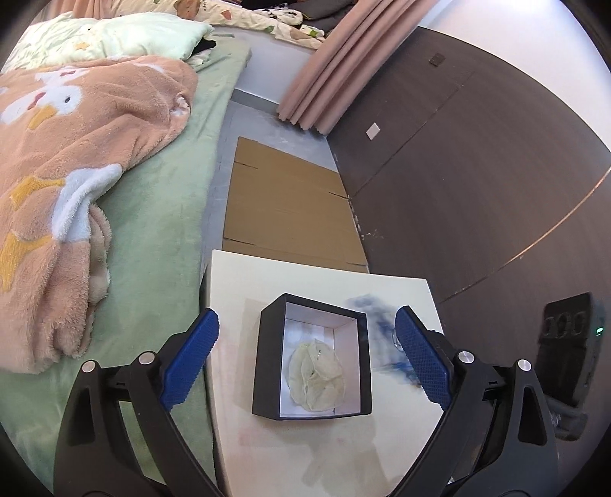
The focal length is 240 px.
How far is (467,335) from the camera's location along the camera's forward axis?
63.1 cm

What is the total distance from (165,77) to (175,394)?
0.469m

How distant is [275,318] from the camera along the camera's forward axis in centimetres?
21.1

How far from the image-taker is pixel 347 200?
1362 mm

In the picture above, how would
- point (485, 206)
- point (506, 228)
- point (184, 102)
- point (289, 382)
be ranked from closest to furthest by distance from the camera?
point (289, 382) → point (184, 102) → point (506, 228) → point (485, 206)

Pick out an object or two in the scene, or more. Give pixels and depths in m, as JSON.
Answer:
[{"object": "box", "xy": [264, 367], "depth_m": 0.197}, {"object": "bed", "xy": [160, 214], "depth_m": 0.249}]

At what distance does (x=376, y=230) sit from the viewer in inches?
44.47

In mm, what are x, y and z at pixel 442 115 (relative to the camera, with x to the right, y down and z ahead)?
(642, -609, 841)

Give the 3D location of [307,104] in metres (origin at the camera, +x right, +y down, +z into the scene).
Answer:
(0.011, -0.925, 1.347)

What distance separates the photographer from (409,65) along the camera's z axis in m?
1.024

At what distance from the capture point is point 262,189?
1.045m

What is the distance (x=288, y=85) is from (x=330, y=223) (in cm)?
104.4

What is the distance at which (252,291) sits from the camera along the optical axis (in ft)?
0.861

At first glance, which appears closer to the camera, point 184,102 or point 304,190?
point 184,102

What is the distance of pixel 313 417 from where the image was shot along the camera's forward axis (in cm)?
16.1

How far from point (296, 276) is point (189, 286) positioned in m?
0.137

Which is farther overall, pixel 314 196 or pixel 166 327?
pixel 314 196

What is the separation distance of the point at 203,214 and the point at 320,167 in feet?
4.039
